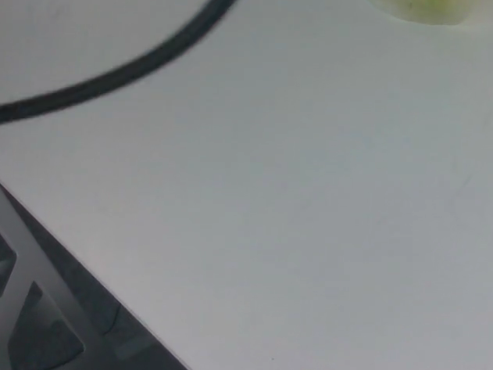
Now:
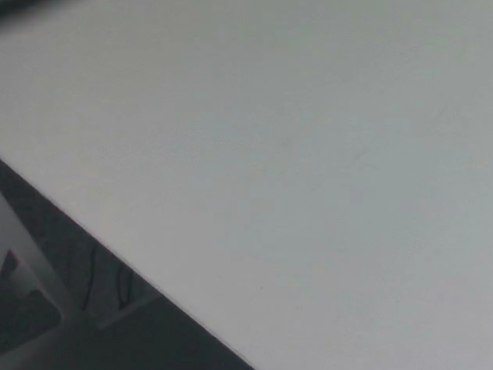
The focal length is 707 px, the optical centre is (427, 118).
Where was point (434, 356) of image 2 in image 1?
out of view
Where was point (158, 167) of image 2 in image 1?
[176, 225]
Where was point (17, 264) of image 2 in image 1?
[41, 295]
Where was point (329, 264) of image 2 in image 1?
[342, 337]
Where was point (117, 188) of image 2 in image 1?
[134, 245]
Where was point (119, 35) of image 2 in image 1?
[142, 88]
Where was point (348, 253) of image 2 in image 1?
[361, 327]
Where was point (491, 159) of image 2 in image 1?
out of view
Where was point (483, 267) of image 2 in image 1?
out of view
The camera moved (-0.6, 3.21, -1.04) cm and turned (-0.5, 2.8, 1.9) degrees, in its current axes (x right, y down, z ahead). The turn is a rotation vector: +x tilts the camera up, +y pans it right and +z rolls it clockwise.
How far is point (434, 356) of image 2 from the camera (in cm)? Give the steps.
Match in image 1: out of view, so can't triangulate
Depth by eye: about 33.5 cm
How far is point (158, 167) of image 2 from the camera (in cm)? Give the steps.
Match in image 1: (176, 225)
Lens distortion: small
Corrected for the turn = (176, 225) rotated by (0.5, -2.8, -1.9) degrees = (140, 230)
Parallax in y = 230 - 167 = 63 px
Pixels from centre = 230 - 118 = 112 px
Depth = (focal length * move down - pixels from centre * move ahead) / parallax = (707 * 3.21 - 112 * (-1.04)) / 63 = (2269.47 - (-116.48)) / 63 = 2385.95 / 63 = 37.9 cm
